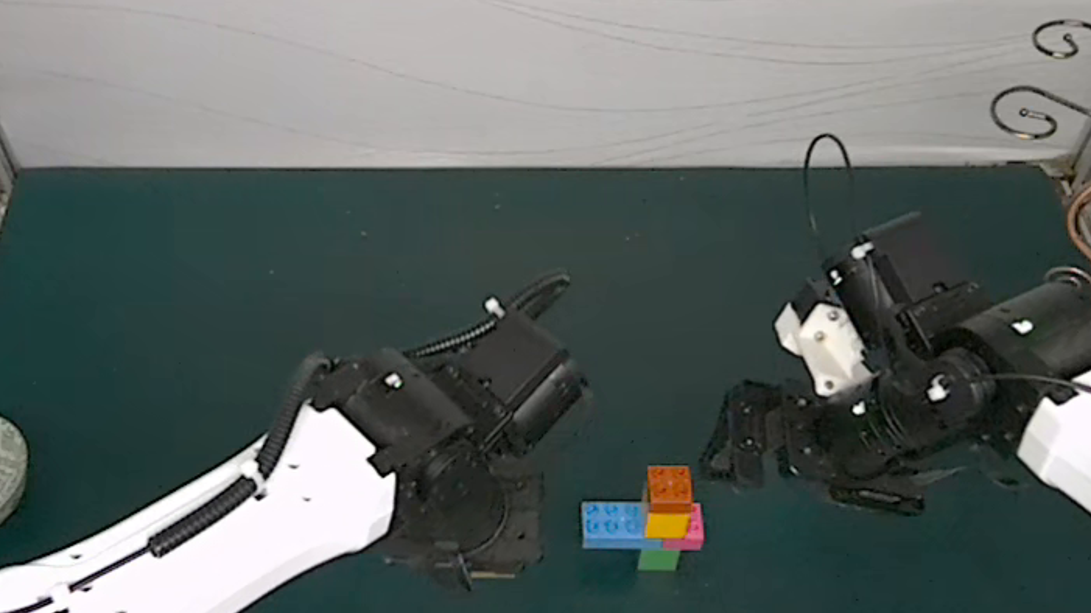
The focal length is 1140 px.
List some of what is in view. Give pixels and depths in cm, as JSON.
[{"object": "blue lego brick", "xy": [599, 525], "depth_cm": 90.7}]
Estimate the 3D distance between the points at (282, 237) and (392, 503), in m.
0.676
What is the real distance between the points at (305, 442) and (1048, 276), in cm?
69.2
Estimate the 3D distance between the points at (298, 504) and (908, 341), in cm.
33.2
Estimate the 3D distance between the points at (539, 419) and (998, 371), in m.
0.239
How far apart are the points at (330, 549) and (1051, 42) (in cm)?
68.6
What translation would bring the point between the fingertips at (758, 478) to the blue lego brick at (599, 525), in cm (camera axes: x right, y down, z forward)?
-10.2, 5.7, 11.1
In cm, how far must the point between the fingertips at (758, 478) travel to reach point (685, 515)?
9.4
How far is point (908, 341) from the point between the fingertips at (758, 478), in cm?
21.7
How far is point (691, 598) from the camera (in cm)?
92.9
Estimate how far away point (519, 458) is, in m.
0.643
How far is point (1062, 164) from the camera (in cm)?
125.5
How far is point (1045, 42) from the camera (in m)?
0.885
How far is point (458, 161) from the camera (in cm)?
126.8
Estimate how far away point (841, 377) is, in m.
0.726
